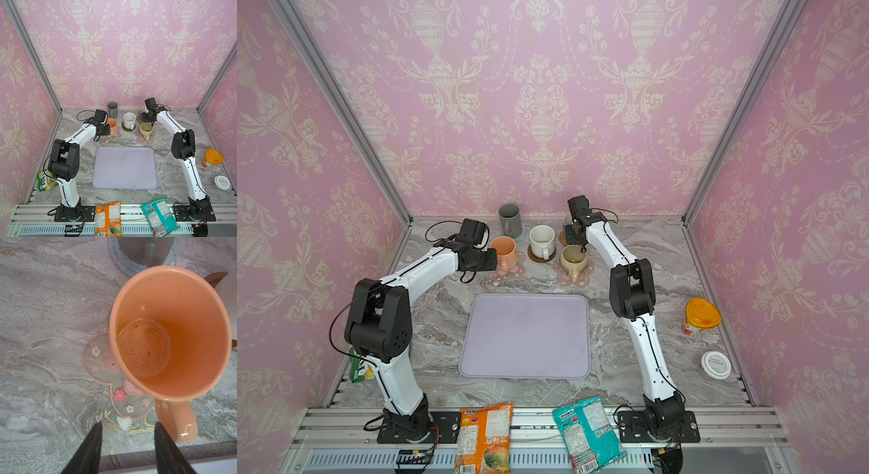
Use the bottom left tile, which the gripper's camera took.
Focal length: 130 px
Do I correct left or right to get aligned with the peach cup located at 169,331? Right
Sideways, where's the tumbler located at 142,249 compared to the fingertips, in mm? 20 mm right
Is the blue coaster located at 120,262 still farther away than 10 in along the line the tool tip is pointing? No
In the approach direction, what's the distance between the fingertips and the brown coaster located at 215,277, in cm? Approximately 16.5 cm
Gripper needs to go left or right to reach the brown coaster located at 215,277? Right
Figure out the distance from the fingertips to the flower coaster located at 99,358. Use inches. Approximately 4.0 in
